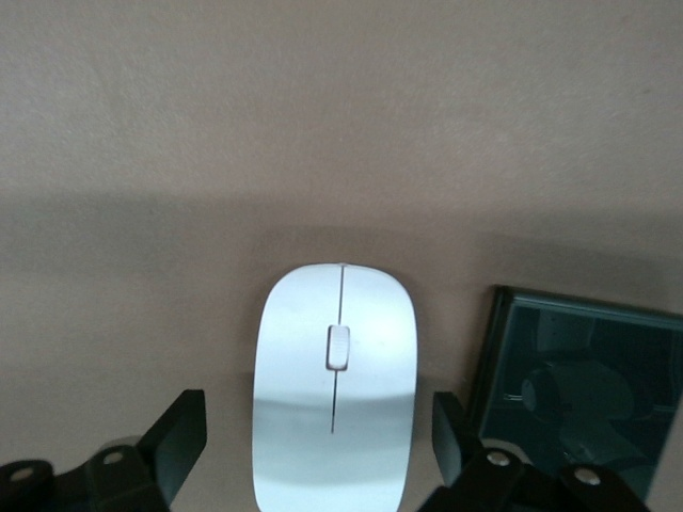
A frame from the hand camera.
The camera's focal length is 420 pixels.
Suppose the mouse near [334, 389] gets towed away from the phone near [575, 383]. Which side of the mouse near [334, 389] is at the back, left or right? right
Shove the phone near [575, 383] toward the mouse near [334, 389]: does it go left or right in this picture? left
